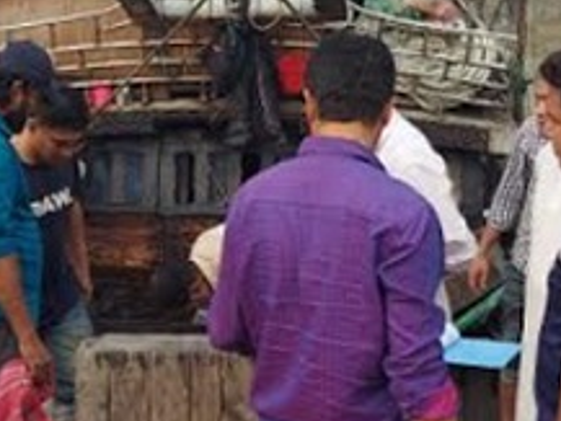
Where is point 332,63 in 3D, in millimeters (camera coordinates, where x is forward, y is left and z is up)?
(2820, -111, 318)

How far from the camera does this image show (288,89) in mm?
6803

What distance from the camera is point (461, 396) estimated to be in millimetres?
3298

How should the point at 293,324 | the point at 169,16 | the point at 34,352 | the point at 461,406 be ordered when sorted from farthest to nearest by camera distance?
the point at 169,16
the point at 34,352
the point at 461,406
the point at 293,324

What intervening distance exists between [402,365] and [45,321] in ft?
6.99

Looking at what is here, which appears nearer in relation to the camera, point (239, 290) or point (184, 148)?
point (239, 290)

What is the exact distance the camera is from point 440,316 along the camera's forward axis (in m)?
2.76

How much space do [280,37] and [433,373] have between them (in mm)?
4162

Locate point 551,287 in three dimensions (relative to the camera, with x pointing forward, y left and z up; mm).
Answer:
(2891, -588, -168)

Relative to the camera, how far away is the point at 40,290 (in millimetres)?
4344

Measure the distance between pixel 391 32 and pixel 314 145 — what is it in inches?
174

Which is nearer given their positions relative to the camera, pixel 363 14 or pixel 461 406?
pixel 461 406

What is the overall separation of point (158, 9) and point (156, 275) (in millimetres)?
1652

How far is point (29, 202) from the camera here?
4.13 m

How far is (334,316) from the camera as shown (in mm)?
2704

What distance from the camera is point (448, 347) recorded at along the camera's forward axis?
327 cm

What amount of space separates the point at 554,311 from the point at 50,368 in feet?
6.16

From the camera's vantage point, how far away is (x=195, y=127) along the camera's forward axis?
706 centimetres

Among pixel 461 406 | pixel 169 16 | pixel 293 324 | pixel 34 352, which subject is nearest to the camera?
pixel 293 324

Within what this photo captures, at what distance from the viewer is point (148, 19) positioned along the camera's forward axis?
6.49 metres

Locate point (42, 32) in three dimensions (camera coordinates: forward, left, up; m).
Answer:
(7.11, 1.31, 0.98)

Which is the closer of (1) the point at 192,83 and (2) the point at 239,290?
(2) the point at 239,290

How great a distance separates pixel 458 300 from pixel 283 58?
1570 millimetres
